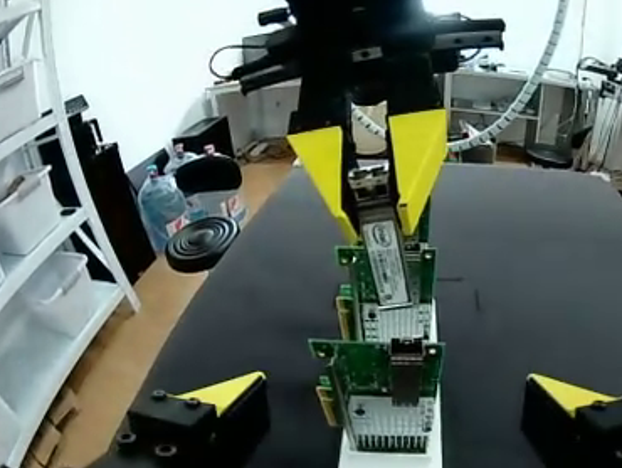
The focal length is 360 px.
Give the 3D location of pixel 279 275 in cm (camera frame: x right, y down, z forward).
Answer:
(-4.1, 5.3, 45.7)

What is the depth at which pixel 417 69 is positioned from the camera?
0.534 ft

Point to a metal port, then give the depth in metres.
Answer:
(407, 374), 0.151 metres

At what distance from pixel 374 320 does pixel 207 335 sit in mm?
222

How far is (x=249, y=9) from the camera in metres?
2.84

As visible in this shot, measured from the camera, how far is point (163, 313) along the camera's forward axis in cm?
157.1

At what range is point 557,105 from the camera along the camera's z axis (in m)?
2.15

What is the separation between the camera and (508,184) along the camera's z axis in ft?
1.90

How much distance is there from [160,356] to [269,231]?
260 millimetres

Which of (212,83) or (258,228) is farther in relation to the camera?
(212,83)

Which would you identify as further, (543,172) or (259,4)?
(259,4)

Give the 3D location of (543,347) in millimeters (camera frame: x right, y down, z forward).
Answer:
(229, 116, 285)

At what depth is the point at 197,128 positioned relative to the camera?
96.21 inches

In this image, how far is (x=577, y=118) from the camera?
6.206 feet

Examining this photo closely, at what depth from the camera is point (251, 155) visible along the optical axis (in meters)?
3.03

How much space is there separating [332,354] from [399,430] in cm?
8.0

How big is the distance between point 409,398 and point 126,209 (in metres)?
1.90

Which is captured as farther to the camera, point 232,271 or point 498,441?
point 232,271
